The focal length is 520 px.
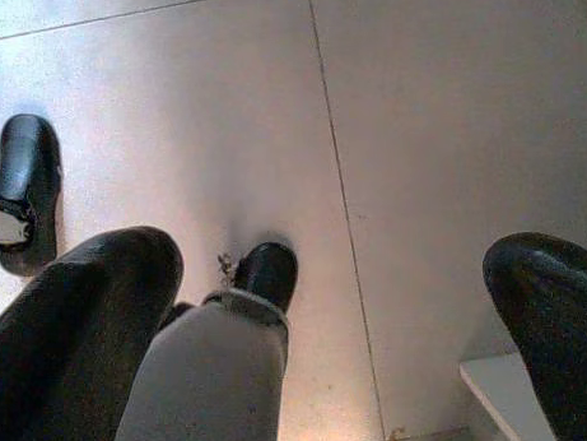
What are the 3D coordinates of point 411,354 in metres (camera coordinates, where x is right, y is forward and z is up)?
(0.144, 0.633, -0.163)

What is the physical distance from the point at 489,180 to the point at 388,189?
0.119 meters

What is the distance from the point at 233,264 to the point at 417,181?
23.9 centimetres

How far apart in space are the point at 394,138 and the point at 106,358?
55.4 cm

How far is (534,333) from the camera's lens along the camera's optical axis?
0.088 meters

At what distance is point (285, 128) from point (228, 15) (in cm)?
14.5

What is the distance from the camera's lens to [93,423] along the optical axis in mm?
71

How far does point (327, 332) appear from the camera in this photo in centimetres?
63.1

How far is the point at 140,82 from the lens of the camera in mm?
594

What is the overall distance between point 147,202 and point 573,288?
1.904 ft

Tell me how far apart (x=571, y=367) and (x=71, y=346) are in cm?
7.1

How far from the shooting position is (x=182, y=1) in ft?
1.911

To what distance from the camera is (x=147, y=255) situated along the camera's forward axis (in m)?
0.093

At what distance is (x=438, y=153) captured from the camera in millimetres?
598

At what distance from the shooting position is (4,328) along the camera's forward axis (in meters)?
0.064

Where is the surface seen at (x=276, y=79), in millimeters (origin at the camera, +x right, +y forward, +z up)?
(-19, 588, 163)

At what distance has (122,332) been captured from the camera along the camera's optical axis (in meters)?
0.079

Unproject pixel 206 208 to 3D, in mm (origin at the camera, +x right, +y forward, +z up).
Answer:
(-104, 614, 14)
